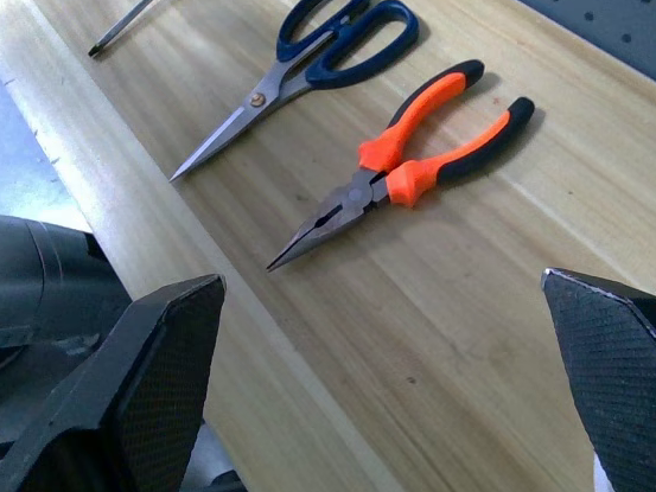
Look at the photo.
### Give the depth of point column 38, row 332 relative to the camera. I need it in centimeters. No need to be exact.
About 37 centimeters.

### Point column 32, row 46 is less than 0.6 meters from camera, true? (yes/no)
yes

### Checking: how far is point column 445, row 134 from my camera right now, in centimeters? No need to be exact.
Maybe 25 centimeters.

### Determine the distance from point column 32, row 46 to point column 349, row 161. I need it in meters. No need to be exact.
About 0.27 meters.

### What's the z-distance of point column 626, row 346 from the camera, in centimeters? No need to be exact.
I'd estimate 7 centimeters.

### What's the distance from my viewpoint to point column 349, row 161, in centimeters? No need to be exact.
26 centimeters, roughly.

